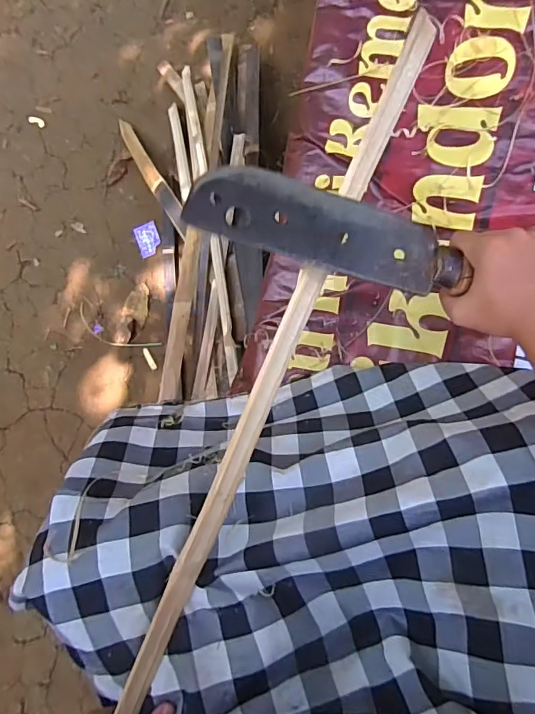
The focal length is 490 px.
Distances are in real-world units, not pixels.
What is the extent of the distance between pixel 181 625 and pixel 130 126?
1136mm

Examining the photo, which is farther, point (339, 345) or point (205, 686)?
point (339, 345)

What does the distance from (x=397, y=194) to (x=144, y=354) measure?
2.544 feet

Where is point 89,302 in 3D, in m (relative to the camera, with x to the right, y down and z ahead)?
(-0.445, -0.136, 1.229)

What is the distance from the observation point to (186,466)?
19.78 inches

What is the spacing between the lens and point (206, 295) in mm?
968

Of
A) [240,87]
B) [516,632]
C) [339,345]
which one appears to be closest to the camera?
[516,632]

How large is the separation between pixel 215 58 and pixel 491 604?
3.689 ft

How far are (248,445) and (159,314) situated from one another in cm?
82.5

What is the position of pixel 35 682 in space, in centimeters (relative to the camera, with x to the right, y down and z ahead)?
(-55.9, 78.5, 119.8)

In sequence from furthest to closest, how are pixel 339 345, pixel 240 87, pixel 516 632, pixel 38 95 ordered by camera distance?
pixel 38 95
pixel 240 87
pixel 339 345
pixel 516 632

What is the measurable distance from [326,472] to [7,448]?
1.101 m

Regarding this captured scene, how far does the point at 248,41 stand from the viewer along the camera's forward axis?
1.166 metres

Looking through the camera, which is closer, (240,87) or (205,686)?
(205,686)

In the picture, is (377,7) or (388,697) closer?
(388,697)

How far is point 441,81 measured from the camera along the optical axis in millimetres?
626

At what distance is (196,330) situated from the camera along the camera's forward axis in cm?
96.2

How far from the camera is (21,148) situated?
128.9 cm

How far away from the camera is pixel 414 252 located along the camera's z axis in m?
0.411

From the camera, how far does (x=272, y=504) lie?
474 mm

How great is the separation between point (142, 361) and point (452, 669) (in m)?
0.955

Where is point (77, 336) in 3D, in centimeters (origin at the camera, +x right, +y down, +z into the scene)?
(-48.2, -5.2, 124.7)

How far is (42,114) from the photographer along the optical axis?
4.174ft
